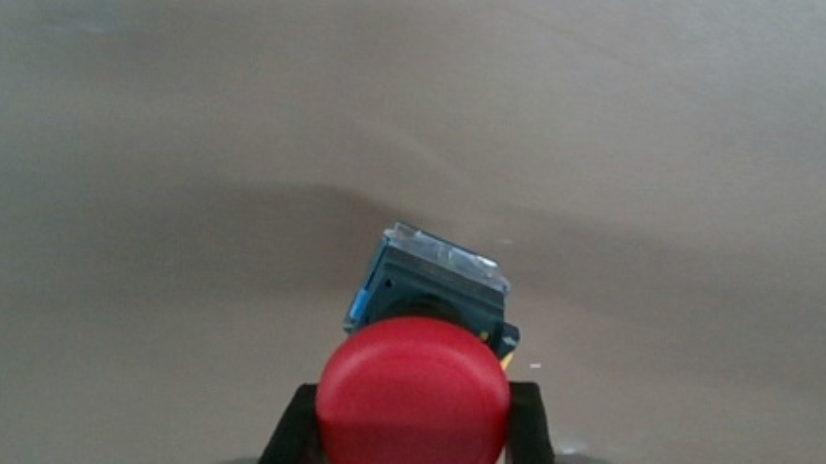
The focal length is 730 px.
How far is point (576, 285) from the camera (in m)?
0.28
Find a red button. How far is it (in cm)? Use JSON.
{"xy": [413, 395], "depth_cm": 14.7}
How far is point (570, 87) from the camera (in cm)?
25.7
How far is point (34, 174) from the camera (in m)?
0.26
